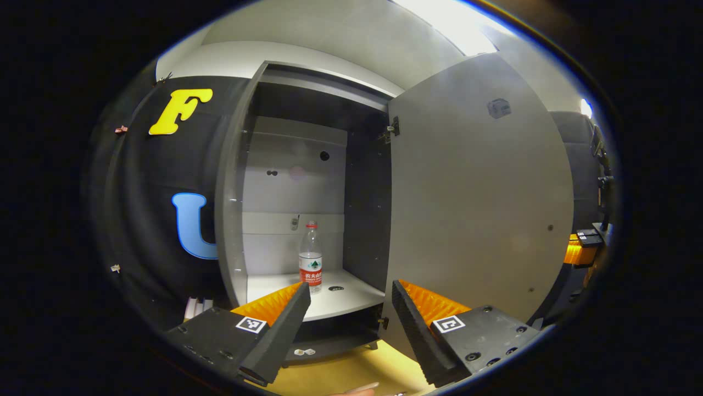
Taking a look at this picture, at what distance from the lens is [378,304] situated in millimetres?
405

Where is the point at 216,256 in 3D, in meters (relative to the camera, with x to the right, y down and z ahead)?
(-0.532, 0.249, 0.517)

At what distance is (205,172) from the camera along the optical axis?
52.1 centimetres

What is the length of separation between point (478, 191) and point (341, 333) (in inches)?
23.15

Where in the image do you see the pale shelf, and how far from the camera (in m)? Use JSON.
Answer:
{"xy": [351, 297], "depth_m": 0.404}

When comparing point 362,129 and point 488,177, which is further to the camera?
point 362,129

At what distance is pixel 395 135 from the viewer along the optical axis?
1.262 feet

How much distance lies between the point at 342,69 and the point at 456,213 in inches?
59.45

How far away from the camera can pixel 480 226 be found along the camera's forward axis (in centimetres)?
21.1

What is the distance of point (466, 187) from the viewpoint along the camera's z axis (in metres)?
0.23

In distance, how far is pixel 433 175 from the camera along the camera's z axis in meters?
0.30

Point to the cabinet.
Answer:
(236, 209)

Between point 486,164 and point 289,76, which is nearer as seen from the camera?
point 486,164

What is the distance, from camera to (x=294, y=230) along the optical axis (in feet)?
1.79

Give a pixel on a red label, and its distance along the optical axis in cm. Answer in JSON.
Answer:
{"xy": [313, 279], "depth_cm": 41.5}

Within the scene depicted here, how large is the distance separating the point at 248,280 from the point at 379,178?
0.53 meters

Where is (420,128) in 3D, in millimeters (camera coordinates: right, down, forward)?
(146, -171, 318)

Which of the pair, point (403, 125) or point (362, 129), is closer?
point (403, 125)

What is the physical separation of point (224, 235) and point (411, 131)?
1.371 feet

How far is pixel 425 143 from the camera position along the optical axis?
308 millimetres
